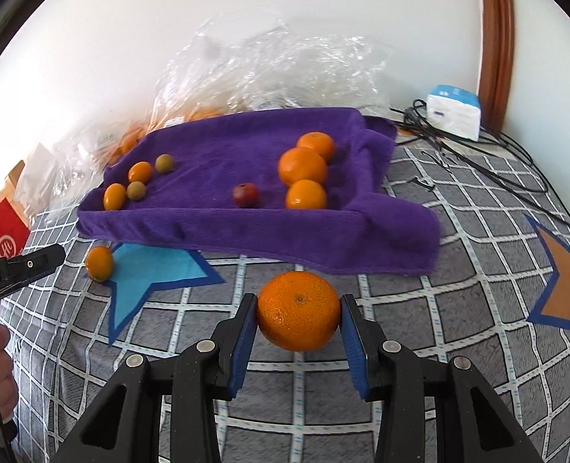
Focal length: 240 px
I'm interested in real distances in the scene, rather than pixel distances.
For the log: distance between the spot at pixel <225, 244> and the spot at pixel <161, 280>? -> 6 cm.
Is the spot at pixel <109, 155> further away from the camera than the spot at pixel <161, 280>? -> Yes.
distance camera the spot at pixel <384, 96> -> 32 cm.
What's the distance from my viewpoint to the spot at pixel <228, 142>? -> 32 cm.
